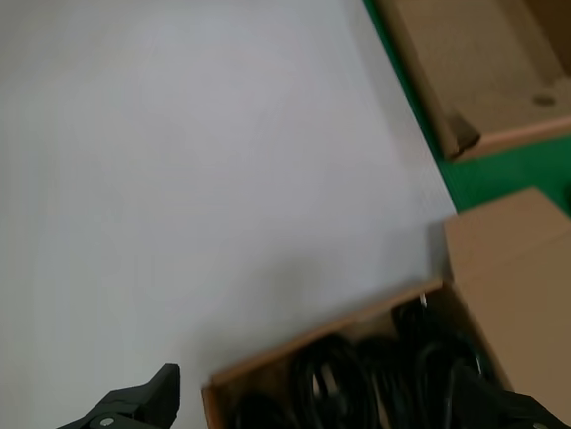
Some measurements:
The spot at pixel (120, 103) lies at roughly 14 inches from the camera.
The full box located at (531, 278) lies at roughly 12 inches from the camera.
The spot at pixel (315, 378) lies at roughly 11 inches from the camera.
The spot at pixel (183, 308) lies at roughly 12 inches from the camera.
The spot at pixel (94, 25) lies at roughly 15 inches from the camera.
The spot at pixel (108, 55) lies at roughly 15 inches from the camera.
